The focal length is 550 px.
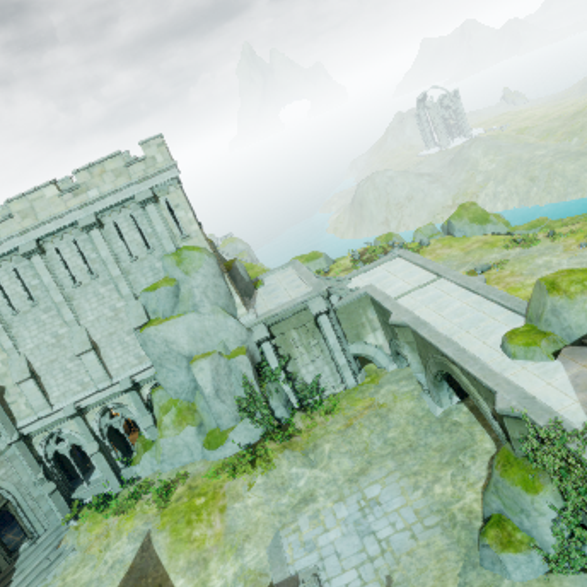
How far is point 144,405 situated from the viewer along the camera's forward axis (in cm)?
2992

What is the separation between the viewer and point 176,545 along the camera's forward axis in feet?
80.7

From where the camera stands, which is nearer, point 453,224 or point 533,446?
point 533,446

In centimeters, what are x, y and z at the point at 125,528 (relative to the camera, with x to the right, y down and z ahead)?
(-832, 1150, 2725)

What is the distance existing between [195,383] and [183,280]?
5443 millimetres

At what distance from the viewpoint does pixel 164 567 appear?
24.1 metres

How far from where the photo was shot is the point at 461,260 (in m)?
42.7

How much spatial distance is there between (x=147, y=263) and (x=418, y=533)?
1804 centimetres

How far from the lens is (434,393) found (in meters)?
26.4

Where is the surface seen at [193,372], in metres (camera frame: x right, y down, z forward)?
(-5.06, 3.94, 27.53)

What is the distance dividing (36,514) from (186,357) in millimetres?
12061

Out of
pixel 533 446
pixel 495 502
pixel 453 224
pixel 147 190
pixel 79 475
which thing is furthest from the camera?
pixel 453 224

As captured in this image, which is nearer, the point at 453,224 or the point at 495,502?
the point at 495,502

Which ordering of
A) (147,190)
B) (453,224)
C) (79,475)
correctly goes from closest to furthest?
(147,190), (79,475), (453,224)

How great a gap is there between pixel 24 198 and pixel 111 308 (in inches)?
273

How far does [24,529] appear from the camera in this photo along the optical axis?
29.1m

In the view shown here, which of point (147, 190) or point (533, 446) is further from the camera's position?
point (147, 190)

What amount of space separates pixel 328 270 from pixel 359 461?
82.6 feet

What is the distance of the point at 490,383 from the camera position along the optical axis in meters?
18.5

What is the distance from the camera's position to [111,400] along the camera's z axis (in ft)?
97.7

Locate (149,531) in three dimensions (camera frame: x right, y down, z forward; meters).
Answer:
(-6.81, 11.12, 26.00)

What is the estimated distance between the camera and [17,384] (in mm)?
28258

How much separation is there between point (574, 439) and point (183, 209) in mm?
20673
